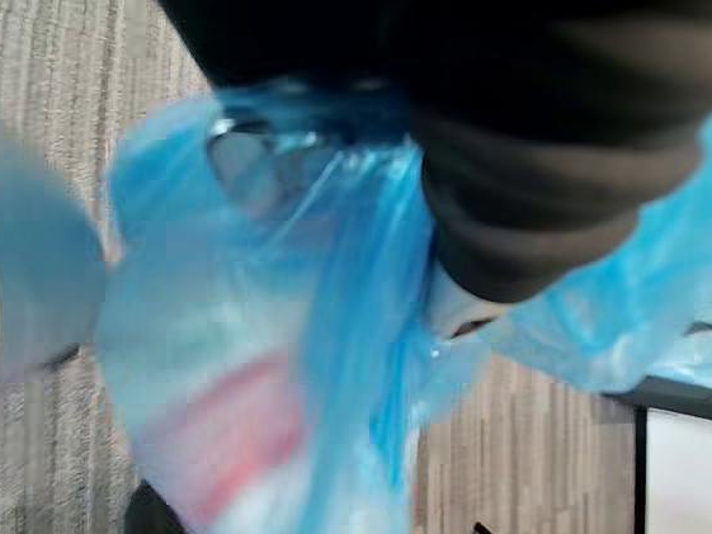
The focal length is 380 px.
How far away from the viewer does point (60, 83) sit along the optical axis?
20.25 inches

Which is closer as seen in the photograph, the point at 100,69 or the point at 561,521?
the point at 100,69

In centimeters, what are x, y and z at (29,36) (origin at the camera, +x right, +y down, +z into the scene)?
(-39.2, -27.7, 50.1)

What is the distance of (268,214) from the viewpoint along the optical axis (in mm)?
78

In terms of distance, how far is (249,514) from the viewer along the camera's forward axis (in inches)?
3.70

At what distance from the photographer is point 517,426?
3.408ft

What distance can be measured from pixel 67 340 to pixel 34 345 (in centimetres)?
3.3

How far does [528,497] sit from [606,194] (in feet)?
4.253

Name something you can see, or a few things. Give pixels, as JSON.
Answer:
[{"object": "blue film", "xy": [282, 397]}]

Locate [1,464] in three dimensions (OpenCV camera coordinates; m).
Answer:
(-0.406, 0.228, 0.447)

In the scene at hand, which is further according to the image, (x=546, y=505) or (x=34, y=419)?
(x=546, y=505)

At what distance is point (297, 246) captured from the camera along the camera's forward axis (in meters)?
0.079

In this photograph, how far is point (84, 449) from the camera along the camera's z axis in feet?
1.617

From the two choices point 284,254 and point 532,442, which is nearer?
point 284,254

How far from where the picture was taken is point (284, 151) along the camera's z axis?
7.1cm

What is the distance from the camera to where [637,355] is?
0.102 meters

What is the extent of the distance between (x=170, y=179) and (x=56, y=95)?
22.61 inches

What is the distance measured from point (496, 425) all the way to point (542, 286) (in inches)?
41.71
